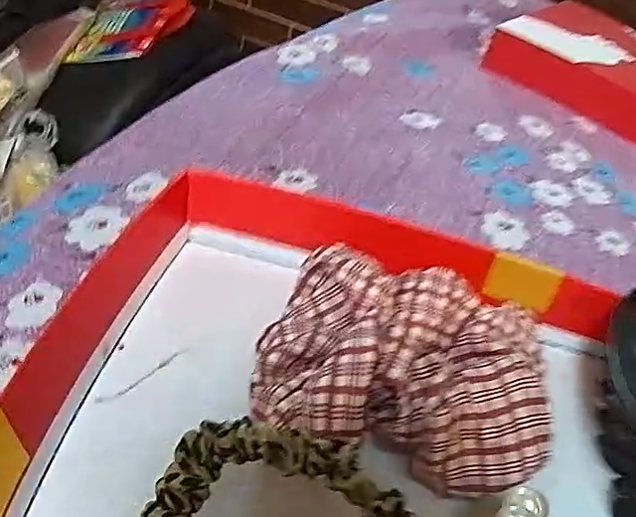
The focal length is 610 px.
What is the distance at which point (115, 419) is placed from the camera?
6.20 inches

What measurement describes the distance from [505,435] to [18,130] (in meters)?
0.853

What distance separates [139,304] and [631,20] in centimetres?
75.8

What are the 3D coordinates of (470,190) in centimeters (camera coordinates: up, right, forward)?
(3.4, 7.2, 29.0)

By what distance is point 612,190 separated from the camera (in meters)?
0.323

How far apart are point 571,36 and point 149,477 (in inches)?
17.53

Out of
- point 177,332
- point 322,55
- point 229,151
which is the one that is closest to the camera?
point 177,332

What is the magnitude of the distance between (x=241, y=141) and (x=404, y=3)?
0.289 metres

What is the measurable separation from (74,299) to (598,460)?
0.532 feet

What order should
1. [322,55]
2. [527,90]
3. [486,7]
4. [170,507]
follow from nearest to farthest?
[170,507] < [322,55] < [527,90] < [486,7]

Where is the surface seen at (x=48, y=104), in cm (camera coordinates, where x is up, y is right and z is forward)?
(24.2, -41.5, 84.1)

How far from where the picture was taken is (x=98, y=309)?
0.557ft

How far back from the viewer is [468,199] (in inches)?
11.13

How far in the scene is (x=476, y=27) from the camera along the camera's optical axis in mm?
486

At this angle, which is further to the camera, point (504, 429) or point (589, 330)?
point (589, 330)

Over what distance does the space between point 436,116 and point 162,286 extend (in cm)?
20.8

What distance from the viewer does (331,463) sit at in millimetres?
126

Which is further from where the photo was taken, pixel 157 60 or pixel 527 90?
pixel 157 60

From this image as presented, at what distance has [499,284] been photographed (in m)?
0.206

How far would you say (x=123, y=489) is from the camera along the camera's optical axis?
0.467ft

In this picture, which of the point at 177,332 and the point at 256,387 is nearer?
the point at 256,387

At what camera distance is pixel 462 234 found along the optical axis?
0.857 ft

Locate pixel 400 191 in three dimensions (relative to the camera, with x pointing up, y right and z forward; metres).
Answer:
(0.031, 0.037, 0.278)
